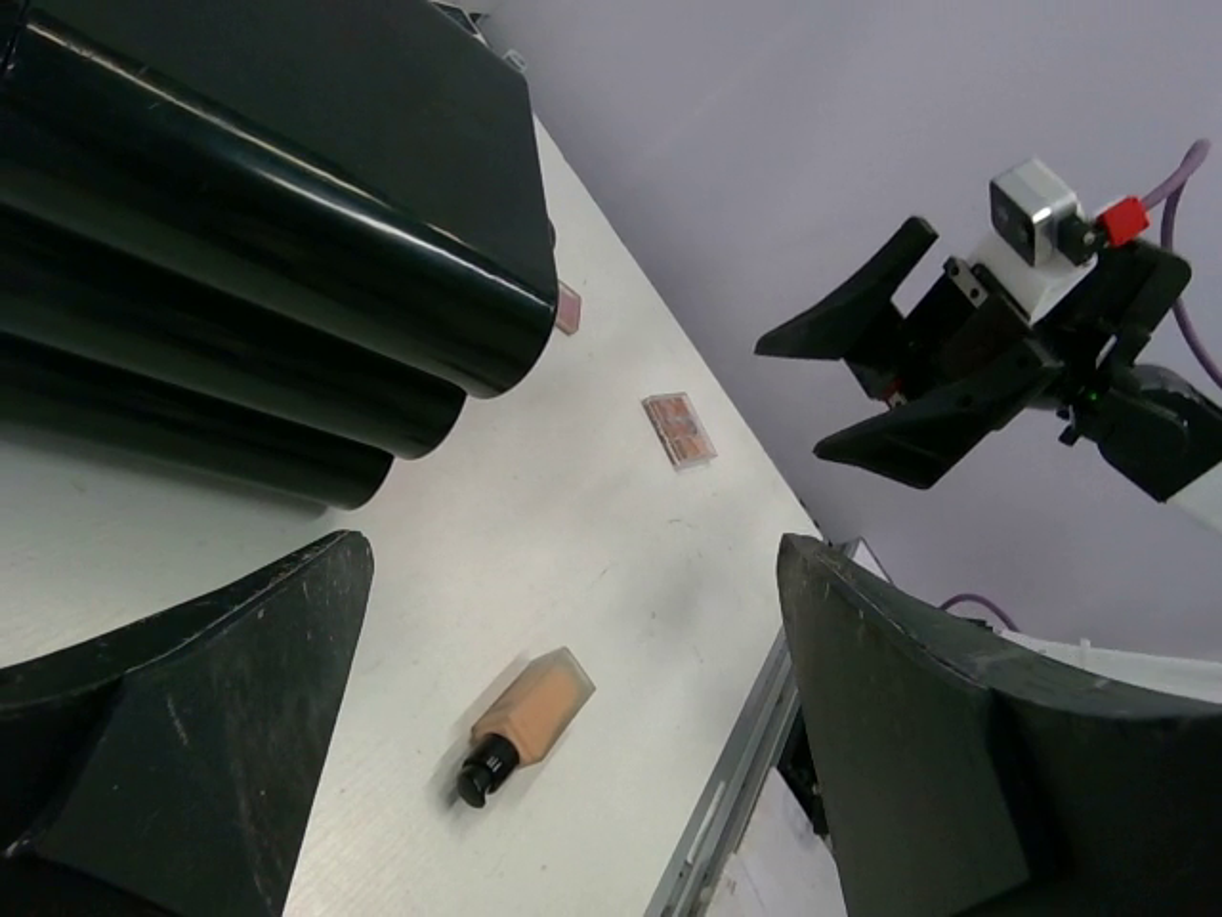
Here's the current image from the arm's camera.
Teleop here, how wide is the beige foundation bottle at (537, 707) so I can set the jaws? Roughly is fine.
0.04 m
Estimate how far from the lens the beige foundation bottle at (537, 707) is. Roughly is fine.
0.40 m
